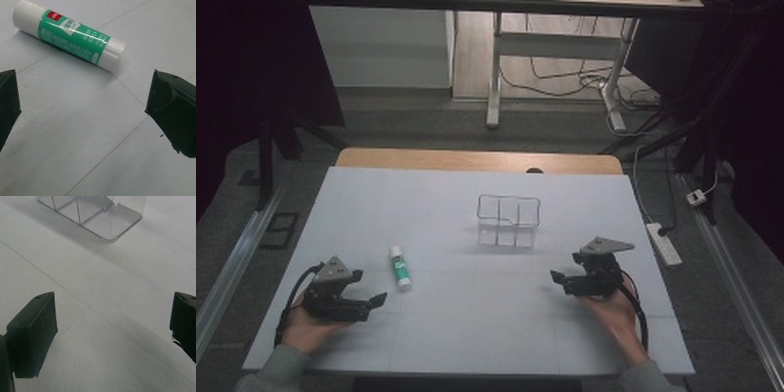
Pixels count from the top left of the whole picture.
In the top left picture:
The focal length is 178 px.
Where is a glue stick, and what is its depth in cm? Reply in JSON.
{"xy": [68, 33], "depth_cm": 13.8}
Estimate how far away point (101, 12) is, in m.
0.186
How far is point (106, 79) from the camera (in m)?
0.149
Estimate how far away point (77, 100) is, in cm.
13.8
